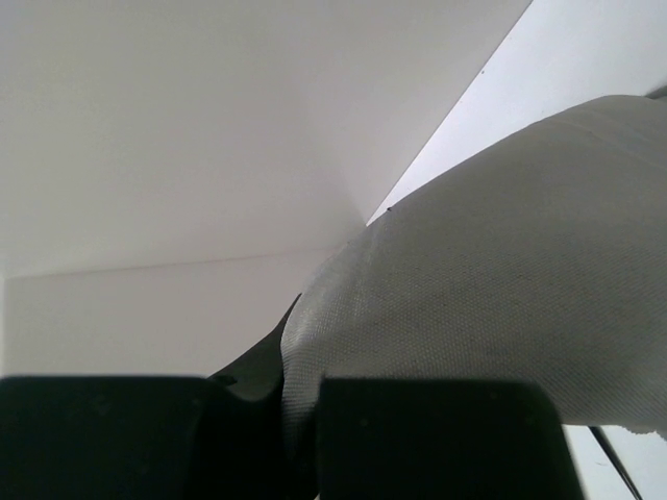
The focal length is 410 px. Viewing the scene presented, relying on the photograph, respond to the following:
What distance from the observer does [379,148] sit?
0.576m

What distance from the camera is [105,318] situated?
0.549 metres

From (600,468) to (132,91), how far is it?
601 mm

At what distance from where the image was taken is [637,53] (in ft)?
1.212

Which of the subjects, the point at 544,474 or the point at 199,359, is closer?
the point at 544,474

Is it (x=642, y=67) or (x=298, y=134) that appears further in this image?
(x=298, y=134)

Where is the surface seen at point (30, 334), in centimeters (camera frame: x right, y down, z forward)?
(-37.4, 10.0, 50.1)

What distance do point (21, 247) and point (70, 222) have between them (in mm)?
69

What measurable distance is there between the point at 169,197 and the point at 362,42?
0.289m

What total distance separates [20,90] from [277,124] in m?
0.237

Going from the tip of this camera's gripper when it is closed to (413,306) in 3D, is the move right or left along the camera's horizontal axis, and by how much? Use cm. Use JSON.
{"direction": "right", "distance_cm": 2.2}

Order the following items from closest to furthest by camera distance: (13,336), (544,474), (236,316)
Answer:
(544,474) → (13,336) → (236,316)

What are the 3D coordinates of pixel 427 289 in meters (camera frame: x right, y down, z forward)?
(0.019, 0.007, 0.082)

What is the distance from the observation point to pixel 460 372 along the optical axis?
7.1 cm

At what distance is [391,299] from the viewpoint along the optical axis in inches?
3.26

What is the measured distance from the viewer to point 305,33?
0.386 metres

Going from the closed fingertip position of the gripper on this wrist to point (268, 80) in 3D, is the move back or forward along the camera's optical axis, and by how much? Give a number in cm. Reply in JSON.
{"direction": "forward", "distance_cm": 26.6}

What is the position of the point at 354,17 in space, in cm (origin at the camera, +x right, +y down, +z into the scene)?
(2.0, -22.7, 39.0)

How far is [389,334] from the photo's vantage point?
0.252 ft

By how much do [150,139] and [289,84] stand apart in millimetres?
155

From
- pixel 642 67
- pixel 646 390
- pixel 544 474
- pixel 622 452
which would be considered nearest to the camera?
pixel 544 474

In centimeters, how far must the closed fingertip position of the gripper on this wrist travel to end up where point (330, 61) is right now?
34.9

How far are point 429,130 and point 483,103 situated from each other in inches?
3.41

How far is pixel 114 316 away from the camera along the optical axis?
55.4 centimetres

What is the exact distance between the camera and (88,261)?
55.0cm

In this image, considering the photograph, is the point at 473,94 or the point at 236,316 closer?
the point at 473,94

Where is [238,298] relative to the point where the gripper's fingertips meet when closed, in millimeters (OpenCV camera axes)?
(-144, 53, 495)
